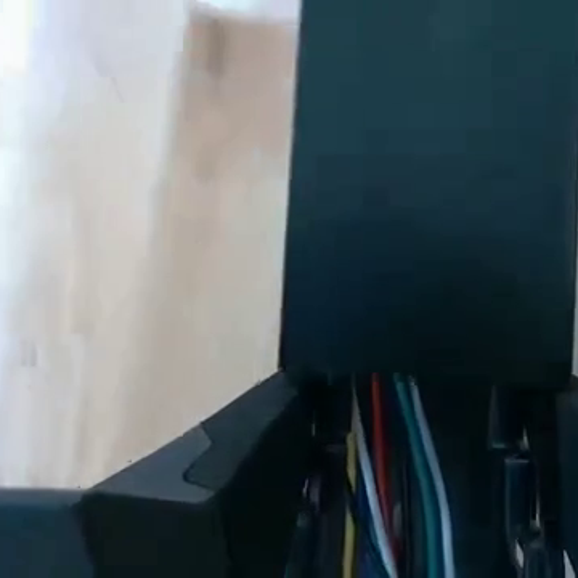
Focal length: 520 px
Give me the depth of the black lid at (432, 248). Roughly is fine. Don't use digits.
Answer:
Nine centimetres.
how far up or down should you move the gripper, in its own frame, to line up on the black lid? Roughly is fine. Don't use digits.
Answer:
Three centimetres up.
